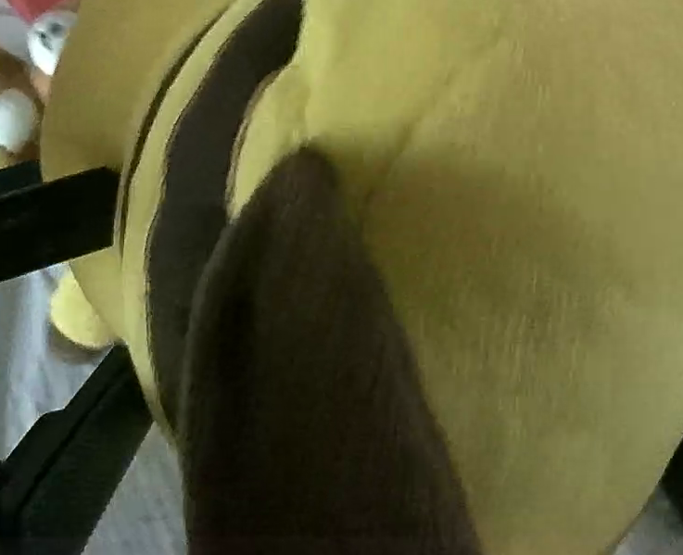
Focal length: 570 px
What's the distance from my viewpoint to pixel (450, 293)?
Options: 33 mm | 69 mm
69 mm
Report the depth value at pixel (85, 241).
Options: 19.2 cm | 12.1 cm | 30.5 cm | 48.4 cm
12.1 cm
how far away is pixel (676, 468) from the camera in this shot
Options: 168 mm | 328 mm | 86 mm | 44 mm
86 mm
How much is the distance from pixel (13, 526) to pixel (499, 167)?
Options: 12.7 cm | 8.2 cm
8.2 cm
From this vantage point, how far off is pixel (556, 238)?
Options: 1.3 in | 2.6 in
2.6 in
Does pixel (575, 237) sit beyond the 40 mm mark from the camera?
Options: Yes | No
Yes
